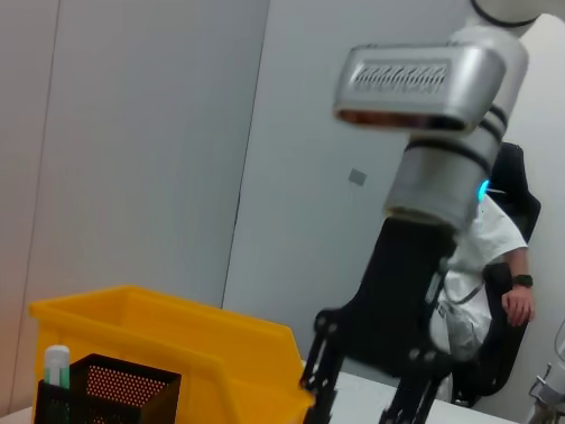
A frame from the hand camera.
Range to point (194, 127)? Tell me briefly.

Point (194, 127) has a depth from the camera of 871 mm.

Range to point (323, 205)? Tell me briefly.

Point (323, 205) has a depth from the camera of 1080 mm.

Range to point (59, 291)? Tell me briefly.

Point (59, 291) has a depth from the camera of 668 mm.

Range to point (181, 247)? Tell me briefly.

Point (181, 247) has a depth from the camera of 891 mm.

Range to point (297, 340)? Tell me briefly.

Point (297, 340) has a depth from the camera of 1099 mm.

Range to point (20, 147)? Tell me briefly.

Point (20, 147) has a depth from the camera of 584 mm.

